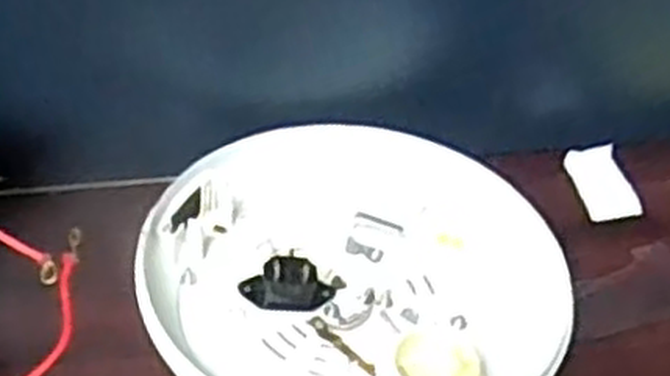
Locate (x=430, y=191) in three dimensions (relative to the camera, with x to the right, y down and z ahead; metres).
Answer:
(0.050, 0.003, 0.549)

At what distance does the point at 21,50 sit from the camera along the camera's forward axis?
596 millimetres

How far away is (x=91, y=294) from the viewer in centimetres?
49.0

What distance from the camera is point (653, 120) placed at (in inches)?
27.65

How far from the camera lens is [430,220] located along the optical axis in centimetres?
54.6

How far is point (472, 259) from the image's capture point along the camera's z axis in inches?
20.63

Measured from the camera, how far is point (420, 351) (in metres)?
0.463

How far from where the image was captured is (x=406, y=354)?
46.3cm

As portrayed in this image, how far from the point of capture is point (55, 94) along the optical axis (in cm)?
61.1

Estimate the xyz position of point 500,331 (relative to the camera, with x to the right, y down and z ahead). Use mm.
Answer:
(78, 70, 487)

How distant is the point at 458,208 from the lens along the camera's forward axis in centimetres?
54.4

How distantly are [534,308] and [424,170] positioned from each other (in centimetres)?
10.2

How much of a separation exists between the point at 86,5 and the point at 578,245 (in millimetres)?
329

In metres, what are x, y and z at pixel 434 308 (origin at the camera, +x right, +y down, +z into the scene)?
(0.049, 0.061, 0.505)
